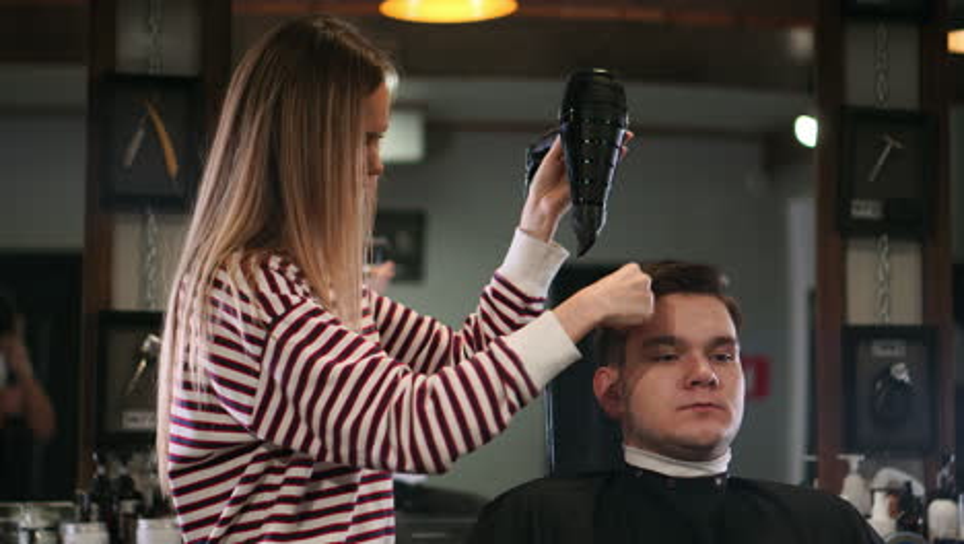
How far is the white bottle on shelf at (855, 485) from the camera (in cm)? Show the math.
Opposite edges: (858, 454), (860, 513)
True size ≈ 14.5 cm
Size in the image = √((860 - 858)² + (513 - 454)²) = 59 px
Focal length ≈ 1350 px
Depth = focal length × true size / size in the image = 1350 × 14.5 / 59 = 331.8 cm
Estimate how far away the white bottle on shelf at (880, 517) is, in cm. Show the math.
Opposite edges: (884, 490), (882, 538)
True size ≈ 11.4 cm
Size in the image = √((884 - 882)² + (538 - 490)²) = 48 px
Depth = focal length × true size / size in the image = 1350 × 11.4 / 48 = 320.6 cm
